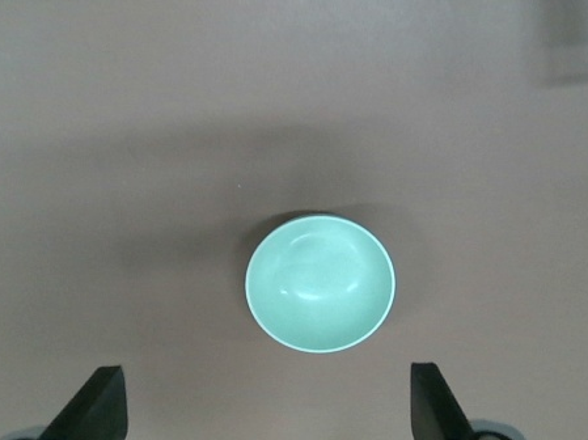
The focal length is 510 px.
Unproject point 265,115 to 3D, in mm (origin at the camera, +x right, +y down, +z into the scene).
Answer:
(-26, -96, 462)

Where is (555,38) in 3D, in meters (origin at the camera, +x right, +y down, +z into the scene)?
(0.233, -0.161, 0.435)

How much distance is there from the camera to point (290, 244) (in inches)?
19.36

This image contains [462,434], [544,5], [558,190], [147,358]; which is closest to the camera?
[462,434]

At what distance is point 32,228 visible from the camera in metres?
0.502

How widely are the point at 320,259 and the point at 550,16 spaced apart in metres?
0.304

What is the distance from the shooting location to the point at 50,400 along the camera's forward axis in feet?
1.851

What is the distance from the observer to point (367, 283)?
1.634ft

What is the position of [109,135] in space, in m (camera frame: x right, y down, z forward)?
(-0.172, -0.079, 0.471)

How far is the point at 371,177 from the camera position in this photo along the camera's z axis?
0.479 meters

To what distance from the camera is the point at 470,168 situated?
0.474 metres

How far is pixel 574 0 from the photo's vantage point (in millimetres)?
424

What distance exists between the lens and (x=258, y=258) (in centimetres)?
47.5

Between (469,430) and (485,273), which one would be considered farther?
(485,273)

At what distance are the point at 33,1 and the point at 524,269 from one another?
523 mm

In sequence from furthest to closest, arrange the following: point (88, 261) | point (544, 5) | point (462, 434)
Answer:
point (88, 261)
point (544, 5)
point (462, 434)

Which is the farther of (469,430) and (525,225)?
(525,225)

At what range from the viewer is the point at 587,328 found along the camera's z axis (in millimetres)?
524

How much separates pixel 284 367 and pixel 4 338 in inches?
11.67

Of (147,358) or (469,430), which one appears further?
(147,358)

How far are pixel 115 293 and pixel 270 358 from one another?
0.567 feet

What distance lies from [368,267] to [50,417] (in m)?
0.389

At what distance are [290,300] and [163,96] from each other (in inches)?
9.02
